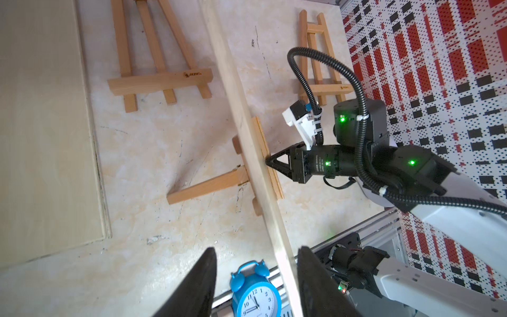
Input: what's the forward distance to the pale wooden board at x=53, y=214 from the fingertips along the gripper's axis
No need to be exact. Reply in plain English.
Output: To be level with the pale wooden board at x=53, y=214, the gripper must still advance 17 centimeters.
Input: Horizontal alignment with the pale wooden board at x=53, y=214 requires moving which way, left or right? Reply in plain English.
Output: For alignment with the pale wooden board at x=53, y=214, the direction of travel is left.
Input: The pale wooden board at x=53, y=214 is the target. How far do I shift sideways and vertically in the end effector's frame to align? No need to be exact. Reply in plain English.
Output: To center the pale wooden board at x=53, y=214 on the tool axis, the gripper moves 35 centimeters left and 13 centimeters down.
